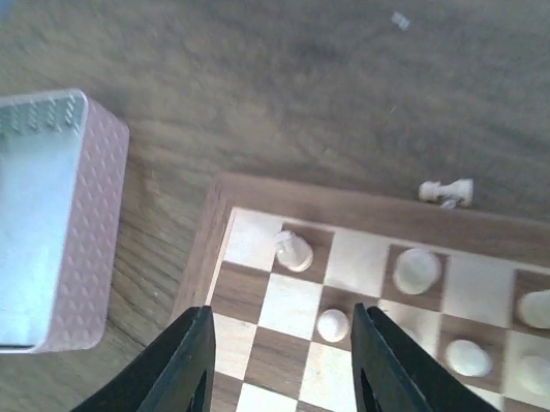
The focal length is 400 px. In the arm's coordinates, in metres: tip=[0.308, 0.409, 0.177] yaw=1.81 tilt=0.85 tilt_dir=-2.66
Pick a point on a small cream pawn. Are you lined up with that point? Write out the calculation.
Small cream pawn: pixel (332, 322)
Where the gripper would land if lowered vertically: (346, 340)
Error right in the picture ≈ -0.007 m
Error up in the picture ≈ 0.009 m
Picture right, in the arm's axes = (cos(yaw), sin(yaw)) = (cos(1.81), sin(1.81)) = (-0.237, 0.972)
Picture up, in the arm's axes = (-sin(yaw), cos(yaw)) = (-0.972, -0.237)
Move = error right · picture right + error up · picture up = -0.007 · (-0.237, 0.972) + 0.009 · (-0.972, -0.237) = (-0.007, -0.009) m
New position = tip + move = (0.308, 0.409) + (-0.007, -0.009) = (0.301, 0.400) m
Length of the move = √((-0.007)² + (-0.009)²) = 0.011 m
Lined up (within 0.02 m)? 0.011 < 0.02, so yes
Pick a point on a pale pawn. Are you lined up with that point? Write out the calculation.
Pale pawn: pixel (417, 273)
Where the gripper would land if lowered vertically: (346, 340)
Error right in the picture ≈ 0.036 m
Error up in the picture ≈ 0.024 m
Picture right, in the arm's axes = (cos(yaw), sin(yaw)) = (cos(1.81), sin(1.81)) = (-0.237, 0.972)
Picture up, in the arm's axes = (-sin(yaw), cos(yaw)) = (-0.972, -0.237)
Move = error right · picture right + error up · picture up = 0.036 · (-0.237, 0.972) + 0.024 · (-0.972, -0.237) = (-0.032, 0.029) m
New position = tip + move = (0.308, 0.409) + (-0.032, 0.029) = (0.276, 0.438) m
Length of the move = √((-0.032)² + 0.029²) = 0.043 m
Lined up (within 0.02 m)? 0.043 ≥ 0.02, so no
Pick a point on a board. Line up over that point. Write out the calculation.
Board: pixel (281, 379)
Where the gripper would land if lowered vertically: (346, 340)
Error right in the picture ≈ -0.035 m
Error up in the picture ≈ -0.019 m
Picture right, in the arm's axes = (cos(yaw), sin(yaw)) = (cos(1.81), sin(1.81)) = (-0.237, 0.972)
Picture up, in the arm's axes = (-sin(yaw), cos(yaw)) = (-0.972, -0.237)
Move = error right · picture right + error up · picture up = -0.035 · (-0.237, 0.972) + (-0.019) · (-0.972, -0.237) = (0.027, -0.030) m
New position = tip + move = (0.308, 0.409) + (0.027, -0.030) = (0.335, 0.379) m
Length of the move = √(0.027² + (-0.030)²) = 0.040 m
Lined up to begin with (within 0.02 m)? 0.040 ≥ 0.02, so no
